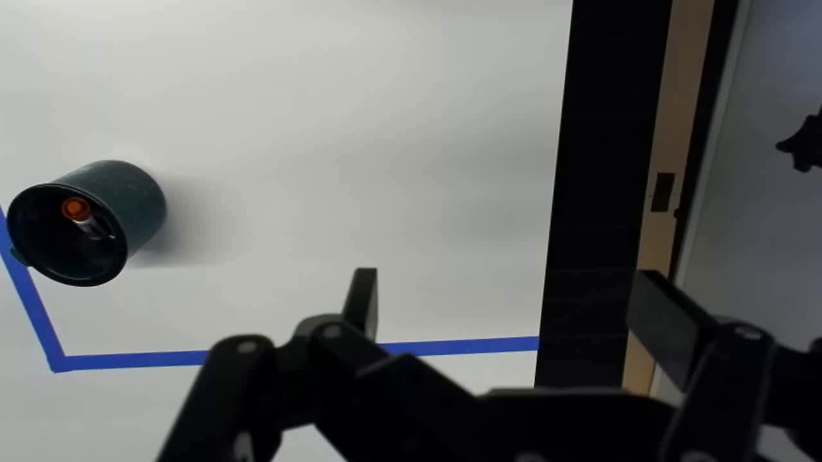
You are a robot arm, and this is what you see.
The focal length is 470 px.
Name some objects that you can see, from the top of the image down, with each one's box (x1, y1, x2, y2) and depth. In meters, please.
1. dark green mug: [7, 160, 166, 286], 0.453 m
2. orange marker: [61, 197, 109, 241], 0.410 m

